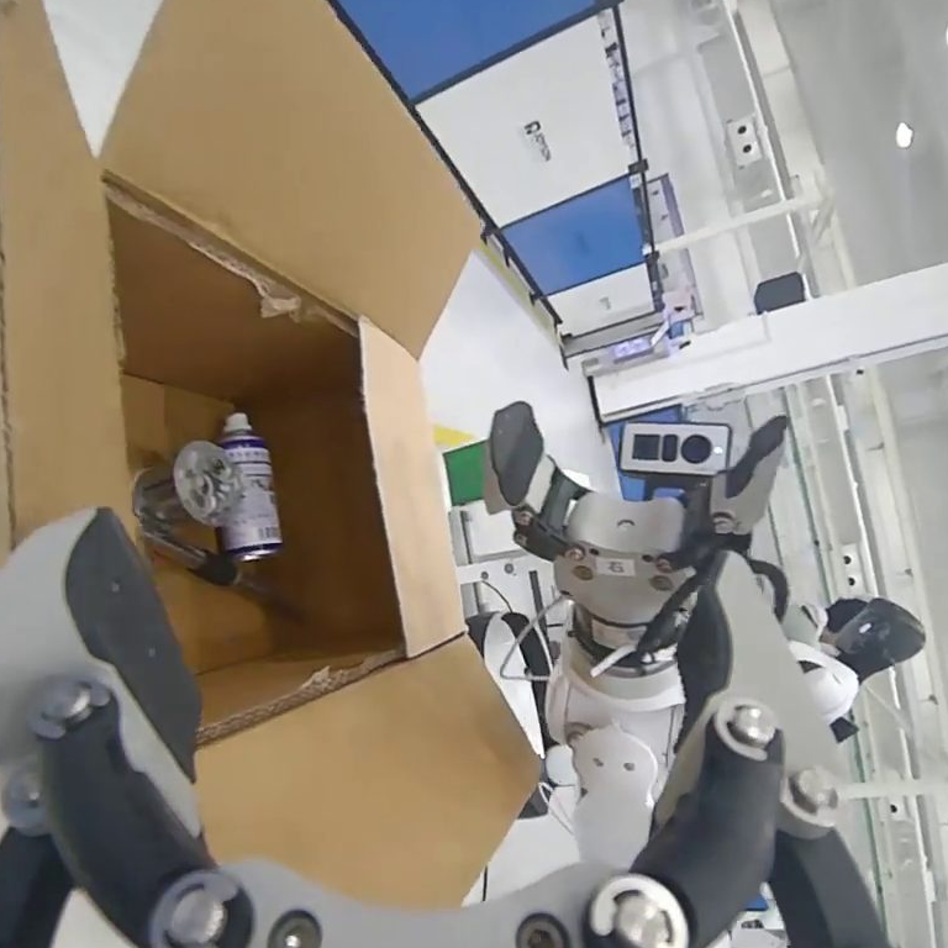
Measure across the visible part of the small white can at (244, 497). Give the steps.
Actual span: about 11.6 cm
Opposite edges: (232, 414), (254, 558)
Span in the image = sqrt((254 - 232)^2 + (558 - 414)^2) = 146 px
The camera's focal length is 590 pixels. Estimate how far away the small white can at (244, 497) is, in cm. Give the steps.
Depth = focal length * actual span / span in the image = 590 * 11.6 / 146 = 46.9 cm
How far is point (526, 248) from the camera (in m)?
4.148
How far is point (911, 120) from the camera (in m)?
4.488
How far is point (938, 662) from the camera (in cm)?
530.6
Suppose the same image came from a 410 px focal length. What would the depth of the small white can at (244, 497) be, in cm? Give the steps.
Depth = focal length * actual span / span in the image = 410 * 11.6 / 146 = 32.6 cm
